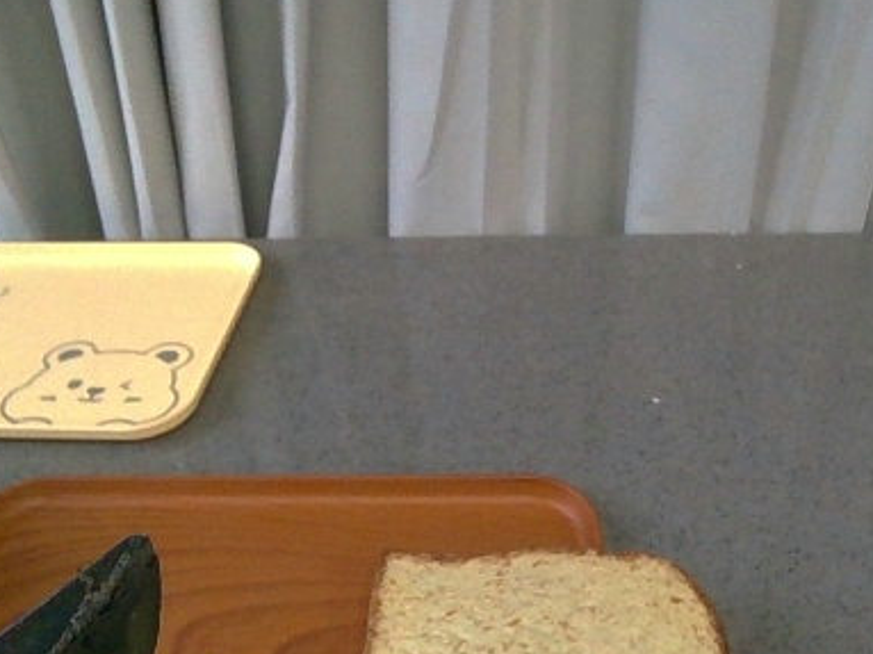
Q: How far should the hand move laterally to line up with the wooden tray at <270, 561> (centimeters)? Digits only. Positive means right.
A: -9.9
Q: How much more must the gripper move forward for its fingers to be level with the wooden tray at <270, 561> (centimeters)? Digits only.
A: 24.6
